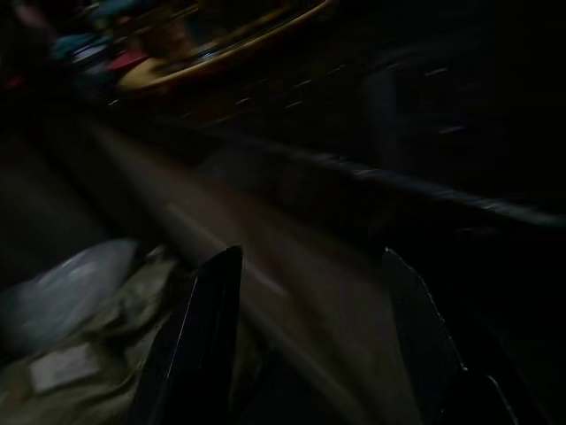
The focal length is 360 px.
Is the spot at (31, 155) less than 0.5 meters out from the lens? no
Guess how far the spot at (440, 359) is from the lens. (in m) In this image, the depth of the spot at (440, 359) is roughly 0.072 meters.
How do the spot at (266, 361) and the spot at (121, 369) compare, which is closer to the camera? Looking at the spot at (266, 361) and the spot at (121, 369), the camera sits closer to the spot at (121, 369).
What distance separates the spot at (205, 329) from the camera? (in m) From where the picture was taken, the spot at (205, 329) is about 0.074 meters away.
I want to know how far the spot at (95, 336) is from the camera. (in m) The spot at (95, 336) lies at roughly 0.752 meters from the camera.
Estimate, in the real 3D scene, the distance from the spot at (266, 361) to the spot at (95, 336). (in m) In the real scene, the spot at (266, 361) and the spot at (95, 336) are separated by 0.412 meters, point to point.
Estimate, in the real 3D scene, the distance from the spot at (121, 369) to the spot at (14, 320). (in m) The 3D distance between the spot at (121, 369) and the spot at (14, 320) comes to 0.339 meters.
